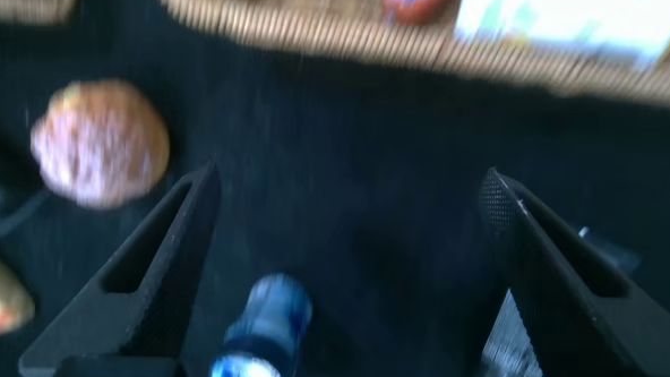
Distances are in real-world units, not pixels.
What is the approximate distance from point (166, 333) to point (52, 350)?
0.023 m

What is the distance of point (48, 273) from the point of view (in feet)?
0.978

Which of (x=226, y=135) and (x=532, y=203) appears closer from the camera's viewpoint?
(x=532, y=203)

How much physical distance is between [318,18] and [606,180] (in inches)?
7.81

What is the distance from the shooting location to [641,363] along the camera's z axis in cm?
6.4

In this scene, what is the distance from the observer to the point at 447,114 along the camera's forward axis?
230 millimetres

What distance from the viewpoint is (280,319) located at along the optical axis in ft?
0.754

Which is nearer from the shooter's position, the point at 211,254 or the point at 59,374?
the point at 59,374

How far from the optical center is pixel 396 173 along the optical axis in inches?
9.56

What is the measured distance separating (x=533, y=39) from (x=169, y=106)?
0.217 meters

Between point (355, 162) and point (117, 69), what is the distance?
175 millimetres

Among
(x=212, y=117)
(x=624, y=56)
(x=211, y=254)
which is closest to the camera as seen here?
(x=624, y=56)

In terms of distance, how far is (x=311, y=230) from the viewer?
26.0 cm

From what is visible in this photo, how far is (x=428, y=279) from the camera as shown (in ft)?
0.852

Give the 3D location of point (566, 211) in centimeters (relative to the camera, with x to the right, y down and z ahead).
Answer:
(14.7, 1.4, 23.6)

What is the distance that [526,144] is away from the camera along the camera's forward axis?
22.9cm

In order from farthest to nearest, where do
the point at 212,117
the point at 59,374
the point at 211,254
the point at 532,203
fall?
the point at 211,254 > the point at 212,117 > the point at 532,203 > the point at 59,374

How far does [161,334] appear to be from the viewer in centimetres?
7.9

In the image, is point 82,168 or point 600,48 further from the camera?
point 82,168

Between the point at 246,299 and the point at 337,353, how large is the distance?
8.4cm

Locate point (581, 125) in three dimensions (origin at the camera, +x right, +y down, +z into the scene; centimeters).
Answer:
(14.6, -3.8, 22.3)

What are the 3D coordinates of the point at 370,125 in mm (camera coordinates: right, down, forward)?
(23, -40, 237)

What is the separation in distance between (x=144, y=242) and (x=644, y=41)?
18.7 cm
